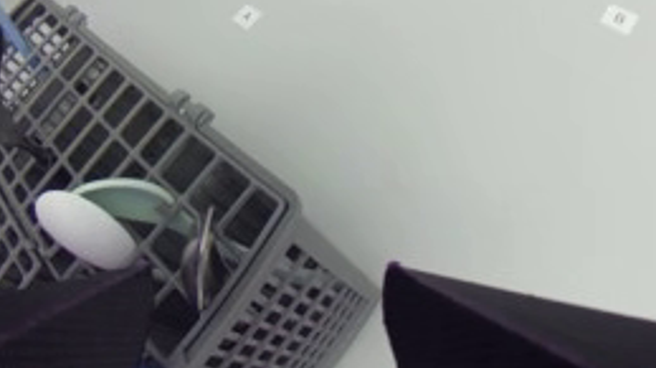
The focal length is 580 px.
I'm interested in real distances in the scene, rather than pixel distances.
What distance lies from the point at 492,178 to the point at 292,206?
0.141m

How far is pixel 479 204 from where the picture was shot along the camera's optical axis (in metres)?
0.267

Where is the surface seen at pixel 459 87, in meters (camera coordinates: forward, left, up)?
(0.295, -0.070, 0.049)

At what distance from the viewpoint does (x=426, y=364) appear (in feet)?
0.327

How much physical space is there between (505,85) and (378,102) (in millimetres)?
69

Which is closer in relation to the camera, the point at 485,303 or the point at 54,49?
the point at 485,303

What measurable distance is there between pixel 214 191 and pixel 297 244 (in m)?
0.031

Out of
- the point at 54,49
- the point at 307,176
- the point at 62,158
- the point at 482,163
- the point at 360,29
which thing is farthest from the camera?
the point at 360,29

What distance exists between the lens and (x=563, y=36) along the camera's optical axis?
284 mm

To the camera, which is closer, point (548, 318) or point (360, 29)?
point (548, 318)

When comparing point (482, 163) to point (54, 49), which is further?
point (482, 163)

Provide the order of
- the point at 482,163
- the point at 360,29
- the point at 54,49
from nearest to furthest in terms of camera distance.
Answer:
the point at 54,49
the point at 482,163
the point at 360,29

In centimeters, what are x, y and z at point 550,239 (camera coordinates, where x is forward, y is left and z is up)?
(24.8, -10.1, -2.7)

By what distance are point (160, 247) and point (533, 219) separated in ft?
0.551

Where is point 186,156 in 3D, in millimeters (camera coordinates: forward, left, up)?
(180, 45, 9)

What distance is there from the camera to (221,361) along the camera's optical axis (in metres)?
0.175

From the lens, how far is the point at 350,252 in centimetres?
28.0

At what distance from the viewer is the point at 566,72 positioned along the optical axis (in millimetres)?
276

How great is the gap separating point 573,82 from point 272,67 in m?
0.176

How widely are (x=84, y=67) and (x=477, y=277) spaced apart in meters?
0.194

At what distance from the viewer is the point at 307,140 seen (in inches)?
12.36

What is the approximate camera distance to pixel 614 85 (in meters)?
0.264

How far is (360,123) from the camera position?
30.8 centimetres
